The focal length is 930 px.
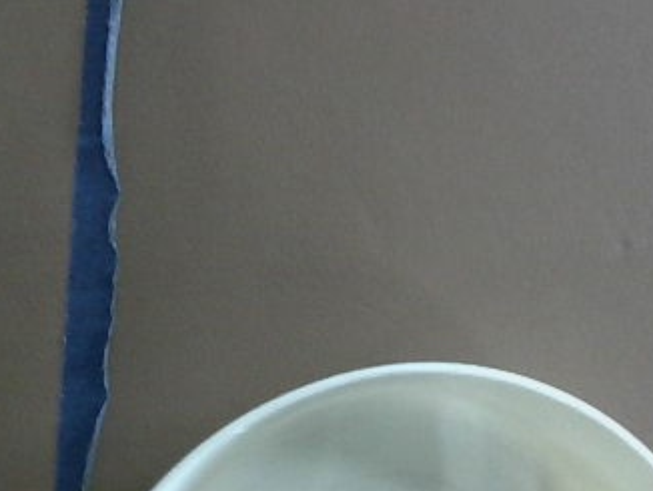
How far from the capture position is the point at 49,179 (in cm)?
21.1

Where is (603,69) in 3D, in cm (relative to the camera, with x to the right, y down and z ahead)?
(6.6, -4.2, 21.5)

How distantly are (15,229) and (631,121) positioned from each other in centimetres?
14.2

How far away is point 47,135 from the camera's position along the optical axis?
8.30 inches

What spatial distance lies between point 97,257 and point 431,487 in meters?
0.09

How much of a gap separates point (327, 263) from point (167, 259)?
0.04 m

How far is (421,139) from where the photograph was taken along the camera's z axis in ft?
0.70

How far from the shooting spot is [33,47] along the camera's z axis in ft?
0.69

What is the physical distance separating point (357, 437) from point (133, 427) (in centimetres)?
4.9

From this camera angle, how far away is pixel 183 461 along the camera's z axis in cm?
19.8

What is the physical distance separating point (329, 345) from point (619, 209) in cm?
7.5

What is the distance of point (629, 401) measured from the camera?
21.6 cm

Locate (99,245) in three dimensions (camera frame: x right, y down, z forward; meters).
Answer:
(-0.049, 0.000, 0.211)

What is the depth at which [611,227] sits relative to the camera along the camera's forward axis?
21.6cm

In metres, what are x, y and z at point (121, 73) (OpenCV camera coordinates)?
(-0.045, -0.039, 0.211)

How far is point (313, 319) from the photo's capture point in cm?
21.3

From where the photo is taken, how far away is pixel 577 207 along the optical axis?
215mm

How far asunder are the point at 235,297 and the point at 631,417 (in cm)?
9.6
